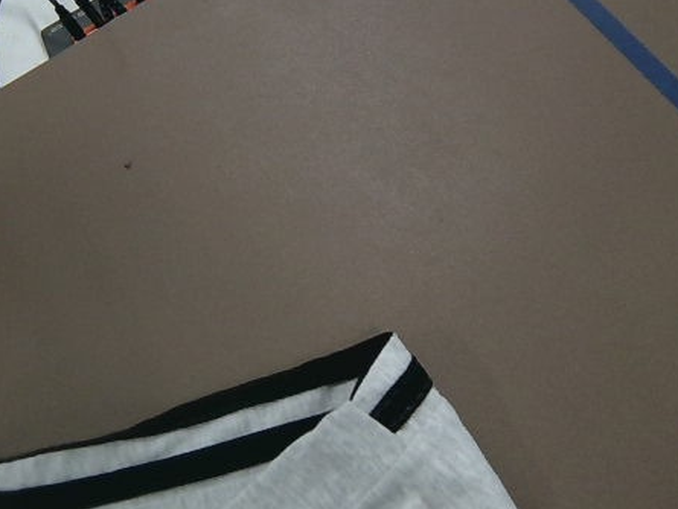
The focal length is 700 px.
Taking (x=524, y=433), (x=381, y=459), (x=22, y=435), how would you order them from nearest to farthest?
1. (x=381, y=459)
2. (x=524, y=433)
3. (x=22, y=435)

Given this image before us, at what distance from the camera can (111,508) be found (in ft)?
0.862

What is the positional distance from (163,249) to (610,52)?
213 mm

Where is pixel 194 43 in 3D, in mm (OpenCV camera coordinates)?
(-71, -103, 340)

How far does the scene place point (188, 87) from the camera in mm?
332

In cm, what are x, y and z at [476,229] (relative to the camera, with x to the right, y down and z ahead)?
(5.6, -1.0, 28.6)

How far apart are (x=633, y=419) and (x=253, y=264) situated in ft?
0.518

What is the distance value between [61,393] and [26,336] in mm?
32

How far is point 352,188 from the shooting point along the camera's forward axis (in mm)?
301

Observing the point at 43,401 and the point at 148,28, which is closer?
the point at 43,401

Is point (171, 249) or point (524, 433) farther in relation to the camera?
point (171, 249)

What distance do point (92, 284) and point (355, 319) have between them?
11.6 cm

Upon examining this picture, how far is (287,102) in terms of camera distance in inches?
12.63

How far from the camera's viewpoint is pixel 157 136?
12.83 inches

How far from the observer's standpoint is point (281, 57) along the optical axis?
330mm

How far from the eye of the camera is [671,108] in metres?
0.289

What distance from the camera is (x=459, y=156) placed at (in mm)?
298

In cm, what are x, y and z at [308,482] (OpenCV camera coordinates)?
(-1.0, 7.2, 22.8)

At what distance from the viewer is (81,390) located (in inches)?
11.44

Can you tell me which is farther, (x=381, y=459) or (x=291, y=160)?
(x=291, y=160)

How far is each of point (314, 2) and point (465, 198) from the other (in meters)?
0.127

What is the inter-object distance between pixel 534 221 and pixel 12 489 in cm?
22.1

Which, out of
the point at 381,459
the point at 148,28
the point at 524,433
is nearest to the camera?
the point at 381,459
